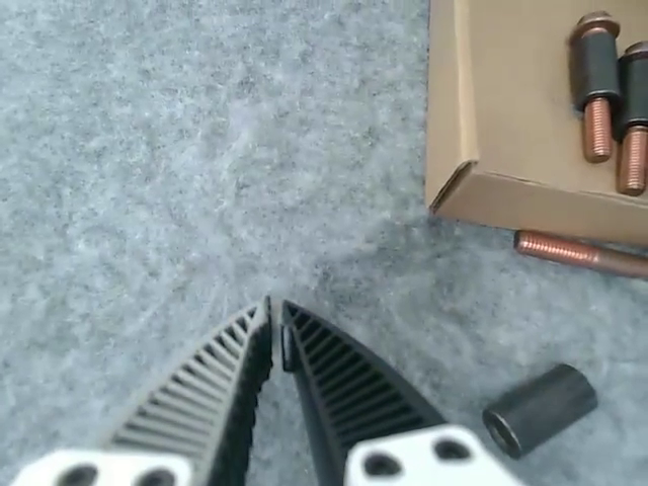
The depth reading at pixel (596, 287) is 172 mm.
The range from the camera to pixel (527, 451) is 144 mm.
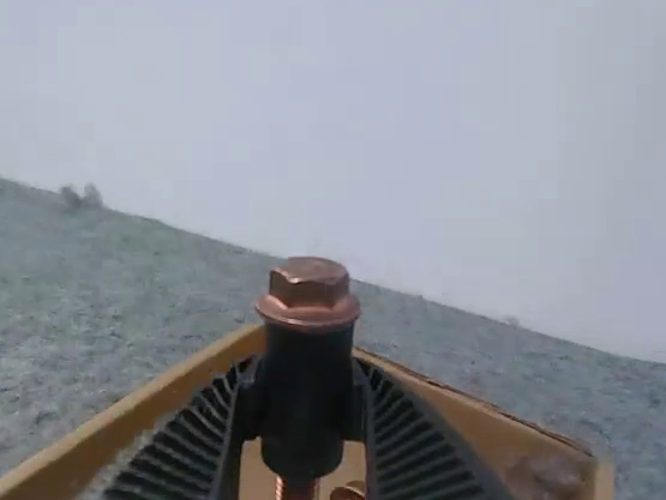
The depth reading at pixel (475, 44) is 345 mm.
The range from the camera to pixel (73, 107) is 451 mm.
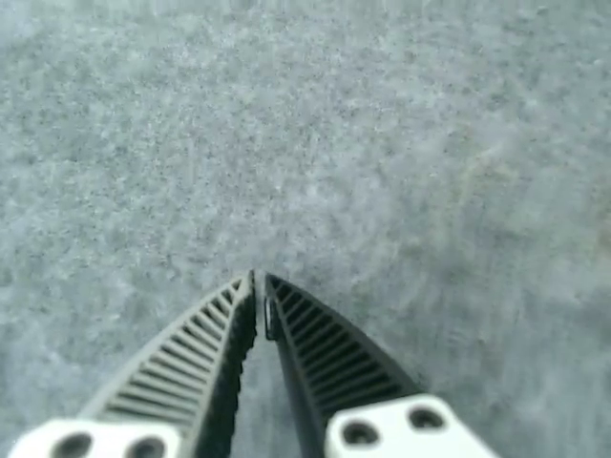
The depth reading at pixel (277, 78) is 187 mm.
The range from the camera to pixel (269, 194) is 166 mm.
